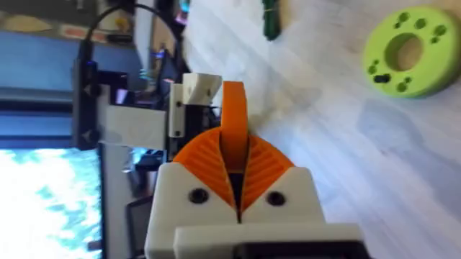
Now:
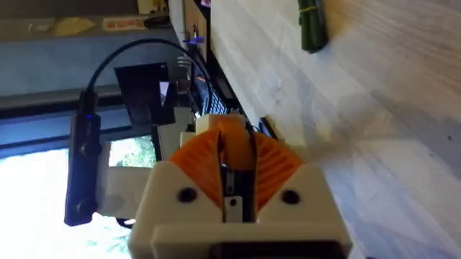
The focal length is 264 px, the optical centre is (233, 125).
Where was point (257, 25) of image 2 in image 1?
[229, 29]
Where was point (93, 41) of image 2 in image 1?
[47, 43]
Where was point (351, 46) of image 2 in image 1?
[294, 33]
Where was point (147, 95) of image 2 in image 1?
hidden
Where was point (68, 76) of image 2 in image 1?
[8, 73]
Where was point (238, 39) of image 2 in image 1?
[211, 43]
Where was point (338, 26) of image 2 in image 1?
[287, 22]
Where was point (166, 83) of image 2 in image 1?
[125, 91]
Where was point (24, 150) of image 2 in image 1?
out of view
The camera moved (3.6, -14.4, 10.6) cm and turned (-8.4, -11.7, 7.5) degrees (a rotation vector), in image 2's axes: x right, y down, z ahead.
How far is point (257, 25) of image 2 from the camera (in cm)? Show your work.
In image 1: (229, 29)
Lens distortion: small
Corrected for the turn = (229, 29) rotated by (8.4, 11.7, -7.5) degrees = (269, -22)
Disparity in y = -22 - 25 = -47 px
Pixels from centre = -22 - 125 = -147 px
Depth = (focal length × move down - pixels from centre × move ahead) / disparity = (264 × (-14.4) - (-147) × 10.6) / (-47) = (-3801.6 - (-1558.2)) / (-47) = -2243.4 / (-47) = 47.7 cm
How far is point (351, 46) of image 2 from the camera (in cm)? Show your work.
In image 1: (294, 33)
Lens distortion: small
Corrected for the turn = (294, 33) rotated by (8.4, 11.7, -7.5) degrees = (344, -34)
Disparity in y = -34 - 46 = -80 px
Pixels from centre = -34 - 125 = -159 px
Depth = (focal length × move down - pixels from centre × move ahead) / disparity = (264 × (-14.4) - (-159) × 10.6) / (-80) = (-3801.6 - (-1685.4)) / (-80) = -2116.2 / (-80) = 26.5 cm
